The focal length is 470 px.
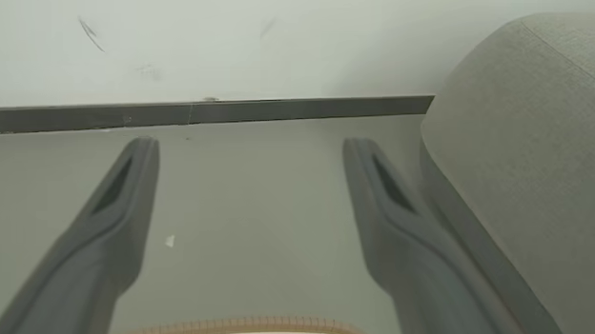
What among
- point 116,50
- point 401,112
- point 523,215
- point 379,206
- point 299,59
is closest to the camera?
point 379,206

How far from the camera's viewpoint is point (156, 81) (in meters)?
0.715

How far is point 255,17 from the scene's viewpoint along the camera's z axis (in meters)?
0.686

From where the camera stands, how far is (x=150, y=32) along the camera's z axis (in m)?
0.647

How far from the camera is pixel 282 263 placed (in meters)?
0.655

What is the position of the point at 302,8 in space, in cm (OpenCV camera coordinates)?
(1.0, -24.5, 70.1)

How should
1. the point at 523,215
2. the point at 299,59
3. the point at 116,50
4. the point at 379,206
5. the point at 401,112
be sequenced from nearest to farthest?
the point at 379,206 → the point at 523,215 → the point at 116,50 → the point at 299,59 → the point at 401,112

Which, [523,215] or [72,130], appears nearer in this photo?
[523,215]

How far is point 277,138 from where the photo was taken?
0.827m

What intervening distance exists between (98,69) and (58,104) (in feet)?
0.291

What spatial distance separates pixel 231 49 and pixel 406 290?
67.8 centimetres

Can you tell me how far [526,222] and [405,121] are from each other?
0.424 meters

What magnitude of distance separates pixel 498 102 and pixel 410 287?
0.569 m

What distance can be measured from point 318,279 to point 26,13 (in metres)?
0.518

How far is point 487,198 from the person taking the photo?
61.7 cm

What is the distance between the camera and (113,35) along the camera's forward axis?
63.0cm

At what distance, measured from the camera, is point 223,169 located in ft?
2.444

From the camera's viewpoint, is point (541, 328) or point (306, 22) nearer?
point (541, 328)

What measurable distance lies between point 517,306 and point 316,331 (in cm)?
32.5

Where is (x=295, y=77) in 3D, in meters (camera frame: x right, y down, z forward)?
(-0.003, -0.155, 0.807)

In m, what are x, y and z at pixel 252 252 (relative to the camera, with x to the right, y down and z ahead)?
(-0.061, 0.113, 0.652)

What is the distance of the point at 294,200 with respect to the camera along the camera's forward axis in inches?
28.98
